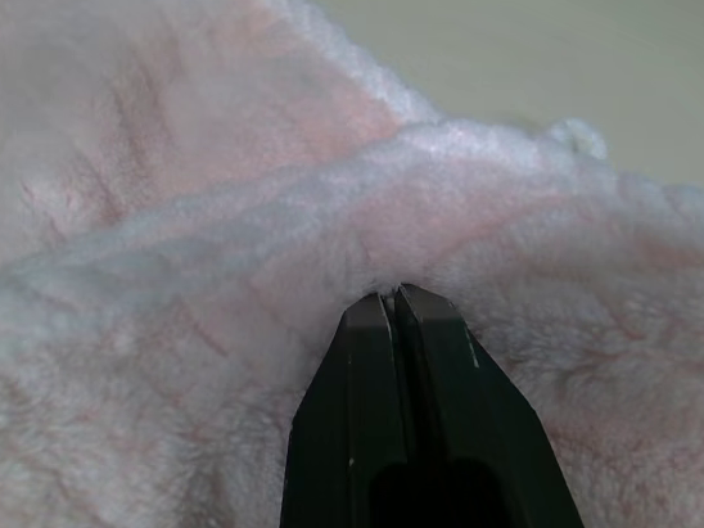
From where the picture was taken, the surface at column 213, row 108 is about 0.118 m away.
From the viewpoint of this photo, the surface at column 452, row 351 is 0.069 m away.
From the lens, the surface at column 572, row 380 is about 0.080 m away.
Of the surface at column 14, row 290 and the surface at column 161, row 159, the one in front from the camera's view is the surface at column 14, row 290.
